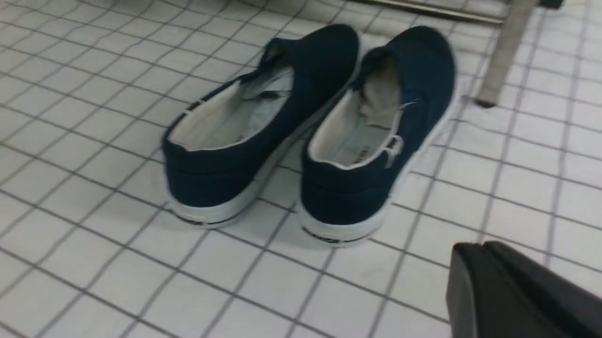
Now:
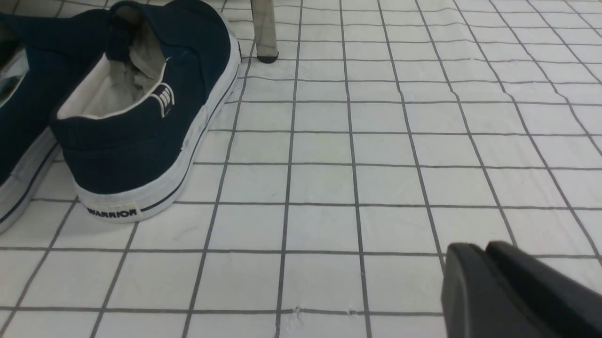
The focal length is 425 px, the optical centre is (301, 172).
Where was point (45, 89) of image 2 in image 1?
[293, 110]
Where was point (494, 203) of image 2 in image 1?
out of view
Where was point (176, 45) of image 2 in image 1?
[410, 92]
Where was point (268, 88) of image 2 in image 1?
[476, 138]
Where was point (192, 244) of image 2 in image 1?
[375, 286]
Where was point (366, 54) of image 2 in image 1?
[594, 123]
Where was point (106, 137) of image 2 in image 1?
[342, 187]
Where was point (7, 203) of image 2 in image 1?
[244, 201]
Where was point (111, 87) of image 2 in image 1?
[343, 117]
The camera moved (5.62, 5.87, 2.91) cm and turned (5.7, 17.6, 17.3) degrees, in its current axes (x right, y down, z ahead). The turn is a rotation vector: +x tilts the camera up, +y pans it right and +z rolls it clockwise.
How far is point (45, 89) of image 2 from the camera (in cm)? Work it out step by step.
In image 1: (293, 110)
Lens distortion: small
Corrected for the turn = (293, 110) rotated by (-5.7, -17.6, -17.3) degrees = (147, 176)
Shift in x = 147 - 45 = 102 px
Pixels from centre = 147 - 301 = -154 px
Depth = (focal length · move right - pixels from centre · move ahead) / shift = (425 · 5.62 - (-154) · 2.91) / 102 = (2388.5 - (-448.14)) / 102 = 2836.64 / 102 = 27.8 cm
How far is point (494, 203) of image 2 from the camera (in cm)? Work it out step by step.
In image 1: out of view, so can't triangulate
Depth ≈ 29.2 cm
